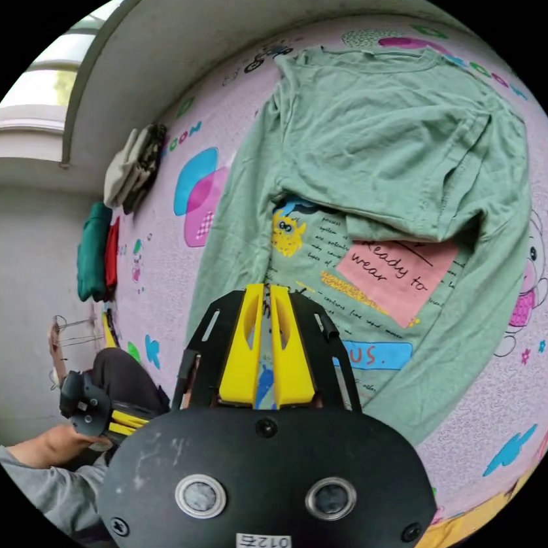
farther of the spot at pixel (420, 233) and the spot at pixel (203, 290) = the spot at pixel (203, 290)
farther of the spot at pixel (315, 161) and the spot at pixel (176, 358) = the spot at pixel (176, 358)
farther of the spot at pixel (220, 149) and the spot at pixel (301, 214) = the spot at pixel (220, 149)
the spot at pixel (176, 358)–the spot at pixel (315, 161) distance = 41.2 centimeters
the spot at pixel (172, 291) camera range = 33.1 centimeters
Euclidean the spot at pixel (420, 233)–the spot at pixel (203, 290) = 26.5 centimeters
